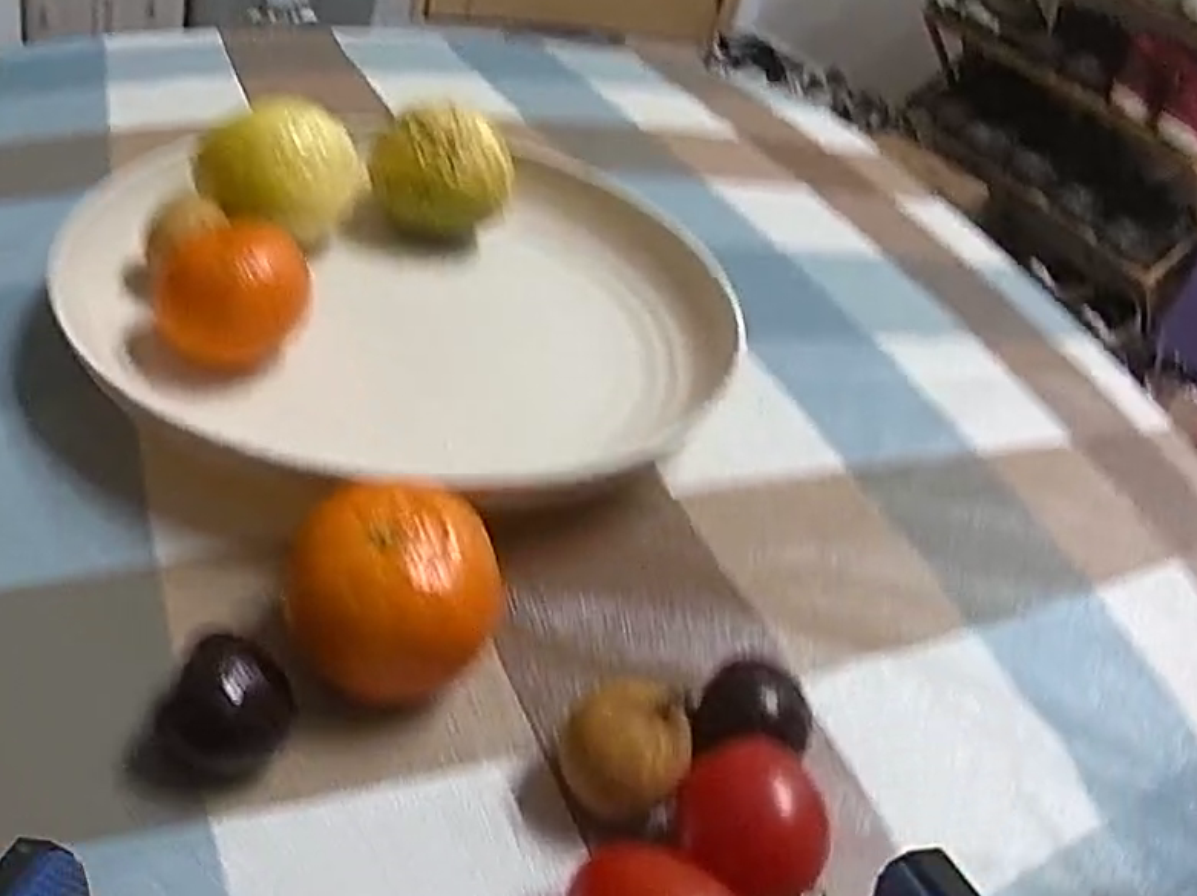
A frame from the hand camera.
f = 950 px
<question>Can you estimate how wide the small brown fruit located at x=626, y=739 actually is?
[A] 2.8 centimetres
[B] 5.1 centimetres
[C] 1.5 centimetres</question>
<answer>A</answer>
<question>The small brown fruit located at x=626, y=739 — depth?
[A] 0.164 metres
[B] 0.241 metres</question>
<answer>A</answer>
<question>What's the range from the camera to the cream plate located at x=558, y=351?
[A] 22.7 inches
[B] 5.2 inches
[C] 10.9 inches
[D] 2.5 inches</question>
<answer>C</answer>
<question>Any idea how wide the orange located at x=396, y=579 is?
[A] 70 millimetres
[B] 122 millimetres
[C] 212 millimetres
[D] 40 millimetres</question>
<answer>D</answer>
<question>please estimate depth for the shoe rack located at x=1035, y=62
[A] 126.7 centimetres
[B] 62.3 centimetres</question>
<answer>A</answer>
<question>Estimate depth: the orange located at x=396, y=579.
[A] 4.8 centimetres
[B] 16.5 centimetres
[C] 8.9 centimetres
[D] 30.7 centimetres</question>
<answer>B</answer>
